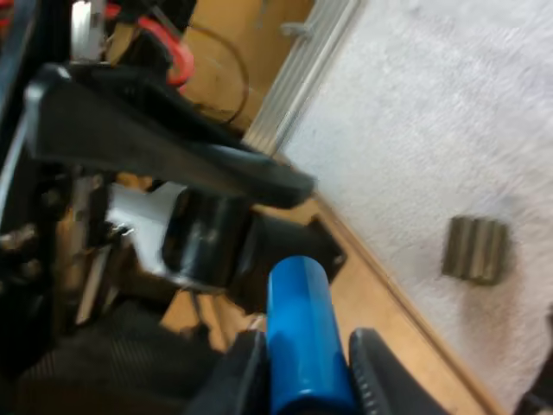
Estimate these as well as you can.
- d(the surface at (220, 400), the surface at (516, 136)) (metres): 0.37
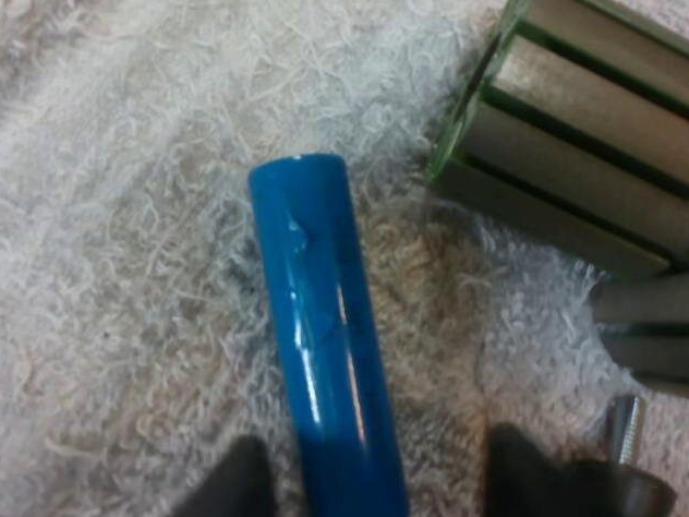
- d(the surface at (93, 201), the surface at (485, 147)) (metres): 0.07
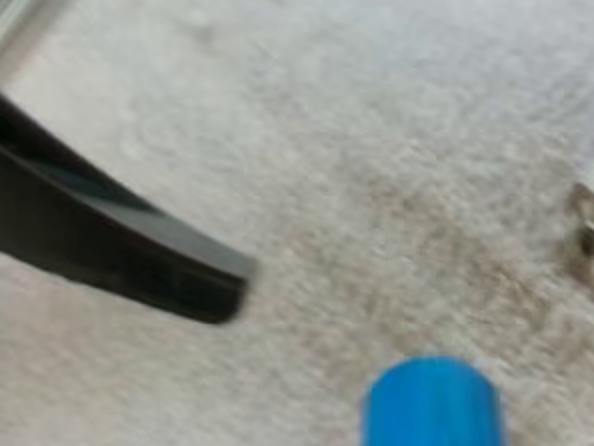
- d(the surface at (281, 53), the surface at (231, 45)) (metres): 0.03
